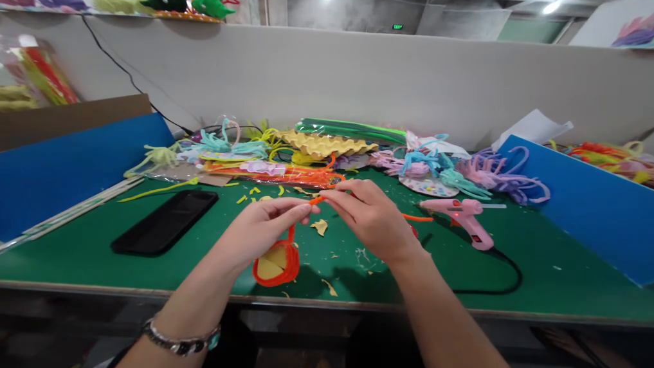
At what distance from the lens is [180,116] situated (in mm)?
639

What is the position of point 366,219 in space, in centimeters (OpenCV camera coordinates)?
(3.5, 4.2, 18.9)

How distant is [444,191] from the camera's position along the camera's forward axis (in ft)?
1.620

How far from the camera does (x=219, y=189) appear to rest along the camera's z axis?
0.451 meters

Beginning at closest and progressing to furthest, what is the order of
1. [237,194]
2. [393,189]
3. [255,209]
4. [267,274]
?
[255,209] < [267,274] < [237,194] < [393,189]

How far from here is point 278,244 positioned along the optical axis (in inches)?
9.63

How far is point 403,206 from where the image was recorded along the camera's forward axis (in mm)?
444

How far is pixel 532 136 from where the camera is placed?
0.499 m

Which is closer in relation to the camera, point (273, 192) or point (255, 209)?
point (255, 209)

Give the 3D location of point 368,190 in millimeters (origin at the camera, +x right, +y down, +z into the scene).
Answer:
(39, 8, 197)

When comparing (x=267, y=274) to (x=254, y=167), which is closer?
(x=267, y=274)

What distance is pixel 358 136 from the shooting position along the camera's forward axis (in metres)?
0.563

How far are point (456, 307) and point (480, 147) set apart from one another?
30.85 inches

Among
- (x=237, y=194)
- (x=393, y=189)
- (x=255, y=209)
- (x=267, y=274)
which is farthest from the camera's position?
(x=393, y=189)

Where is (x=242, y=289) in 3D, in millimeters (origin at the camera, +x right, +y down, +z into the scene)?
(-107, 175, 271)

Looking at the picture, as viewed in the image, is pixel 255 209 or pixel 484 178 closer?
pixel 255 209

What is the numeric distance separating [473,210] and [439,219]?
8.7 centimetres

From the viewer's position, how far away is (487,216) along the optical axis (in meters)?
0.441

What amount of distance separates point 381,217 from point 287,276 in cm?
14.0

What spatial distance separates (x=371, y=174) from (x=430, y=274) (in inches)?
15.12

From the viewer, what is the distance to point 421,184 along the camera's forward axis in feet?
1.665

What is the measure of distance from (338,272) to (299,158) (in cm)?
36.2

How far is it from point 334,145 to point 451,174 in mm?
297
